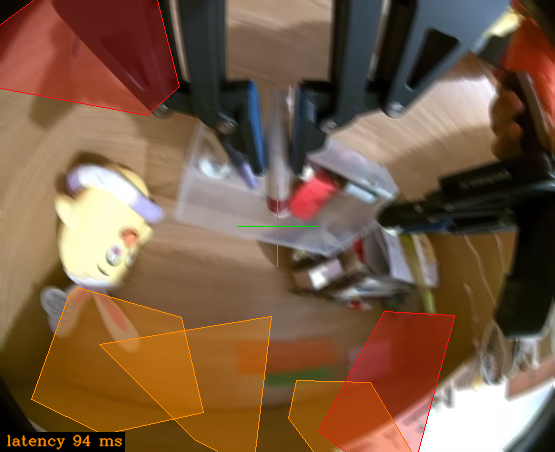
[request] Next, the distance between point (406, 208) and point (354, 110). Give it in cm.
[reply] Looks like 10.2 centimetres.
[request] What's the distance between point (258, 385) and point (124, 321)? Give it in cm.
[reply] It's about 24.7 centimetres.
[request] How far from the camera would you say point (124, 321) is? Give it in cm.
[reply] About 23.9 centimetres.
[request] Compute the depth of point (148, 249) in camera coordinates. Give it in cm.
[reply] I'd say 33.8 centimetres.
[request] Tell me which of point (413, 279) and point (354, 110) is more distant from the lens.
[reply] It's point (413, 279).
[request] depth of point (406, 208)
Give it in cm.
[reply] Depth: 13.9 centimetres.
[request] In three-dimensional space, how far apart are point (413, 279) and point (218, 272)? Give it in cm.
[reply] Roughly 38.9 centimetres in a straight line.
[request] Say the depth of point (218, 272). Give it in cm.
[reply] Somewhere near 37.9 centimetres.
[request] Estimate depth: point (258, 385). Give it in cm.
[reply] Maybe 29.1 centimetres.
